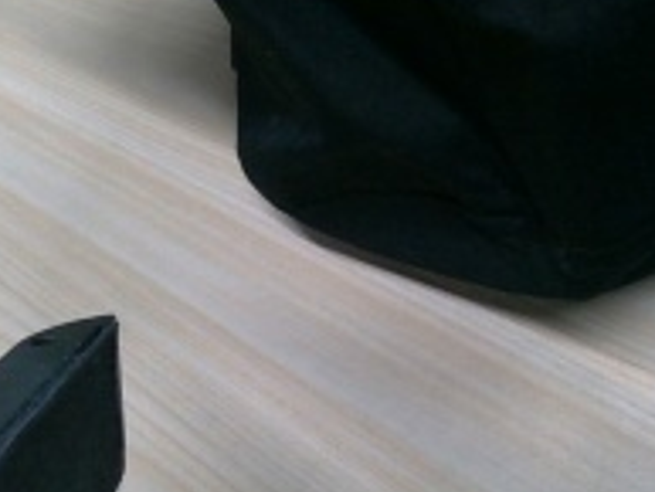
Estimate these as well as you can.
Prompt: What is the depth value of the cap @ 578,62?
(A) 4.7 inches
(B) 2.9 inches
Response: A

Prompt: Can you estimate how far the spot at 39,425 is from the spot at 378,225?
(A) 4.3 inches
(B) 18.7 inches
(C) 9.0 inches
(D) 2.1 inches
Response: A

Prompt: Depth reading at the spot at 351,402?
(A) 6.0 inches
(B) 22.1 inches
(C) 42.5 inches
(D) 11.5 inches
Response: A

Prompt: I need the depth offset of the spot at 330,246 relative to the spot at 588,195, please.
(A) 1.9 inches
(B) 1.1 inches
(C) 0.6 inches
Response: A

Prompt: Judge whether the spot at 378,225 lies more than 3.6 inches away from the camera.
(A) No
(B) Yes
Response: B

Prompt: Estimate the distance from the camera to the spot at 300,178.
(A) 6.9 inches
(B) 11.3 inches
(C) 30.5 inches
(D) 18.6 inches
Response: A

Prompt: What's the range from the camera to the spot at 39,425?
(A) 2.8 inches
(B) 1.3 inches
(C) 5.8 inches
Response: A

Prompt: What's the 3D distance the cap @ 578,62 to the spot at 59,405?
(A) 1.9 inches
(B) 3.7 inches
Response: B

